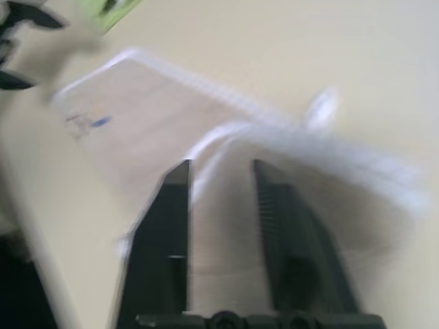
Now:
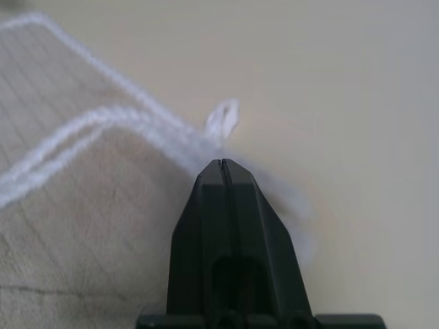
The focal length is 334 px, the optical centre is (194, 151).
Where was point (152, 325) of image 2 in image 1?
on the gripper
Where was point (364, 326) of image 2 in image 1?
on the gripper
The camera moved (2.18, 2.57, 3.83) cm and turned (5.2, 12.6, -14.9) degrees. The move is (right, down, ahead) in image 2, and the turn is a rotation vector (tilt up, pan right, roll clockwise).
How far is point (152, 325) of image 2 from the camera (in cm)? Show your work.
Same point in image 1: it moves with the camera, so can't triangulate
Depth ~ 6.2 cm
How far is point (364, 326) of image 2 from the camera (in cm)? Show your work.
Same point in image 1: it moves with the camera, so can't triangulate
Depth ~ 6.2 cm
